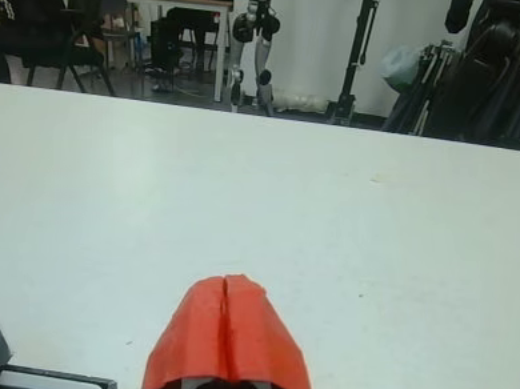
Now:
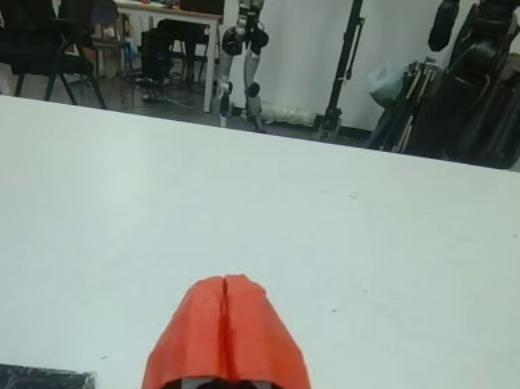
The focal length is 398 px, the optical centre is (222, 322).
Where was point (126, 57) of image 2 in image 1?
[135, 48]
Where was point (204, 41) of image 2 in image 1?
[214, 30]
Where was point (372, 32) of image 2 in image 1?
[386, 15]
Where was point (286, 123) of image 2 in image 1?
[297, 110]
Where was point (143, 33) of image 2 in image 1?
[152, 23]
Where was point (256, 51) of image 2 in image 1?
[267, 37]
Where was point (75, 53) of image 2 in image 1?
[85, 45]
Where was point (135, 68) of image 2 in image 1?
[145, 58]
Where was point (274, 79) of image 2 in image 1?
[285, 66]
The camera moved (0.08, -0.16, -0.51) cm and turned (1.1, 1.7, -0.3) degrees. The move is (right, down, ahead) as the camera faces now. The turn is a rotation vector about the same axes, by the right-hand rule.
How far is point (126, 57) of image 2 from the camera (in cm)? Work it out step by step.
Same point in image 1: (135, 48)
Lens distortion: small
Corrected for the turn = (135, 48) rotated by (-1.1, -1.7, 0.3) degrees = (125, 57)
Disparity in x = 125 − 126 = -1 px, too small to triangulate
Estimated depth ≈ 302.7 cm
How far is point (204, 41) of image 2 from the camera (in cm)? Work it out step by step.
Same point in image 1: (214, 30)
Lens distortion: small
Corrected for the turn = (214, 30) rotated by (-1.1, -1.7, 0.3) degrees = (204, 41)
Disparity in x = 204 − 204 = 0 px, too small to triangulate
Estimated depth ≈ 291.7 cm
